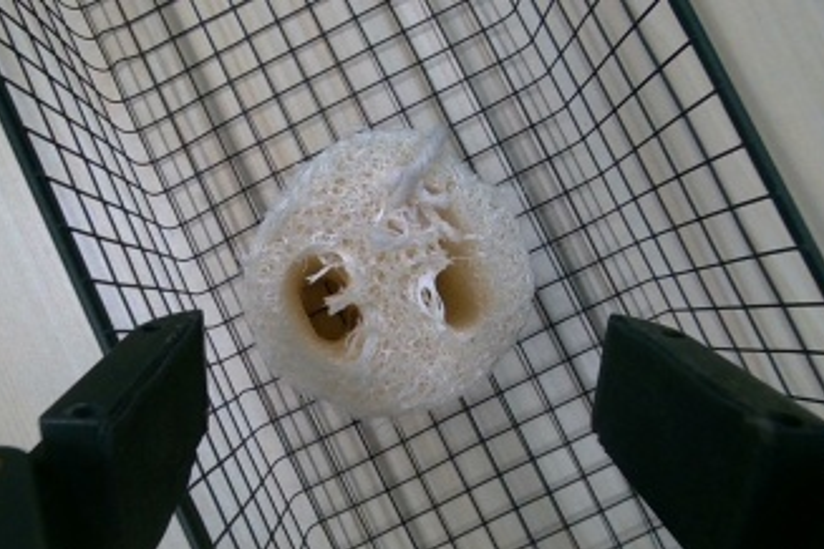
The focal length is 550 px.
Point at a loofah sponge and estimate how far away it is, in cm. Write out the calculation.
Position in the image: (389, 280)
Endpoints: (289, 381), (479, 182)
Apparent size = √((479 - 289)² + (381 - 182)²) = 275 px
Actual size ≈ 5.8 cm
Depth = focal length × actual size / apparent size = 550 × 5.8 / 275 = 11.6 cm
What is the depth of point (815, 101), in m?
0.19
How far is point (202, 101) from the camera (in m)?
0.20
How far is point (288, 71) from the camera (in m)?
0.20
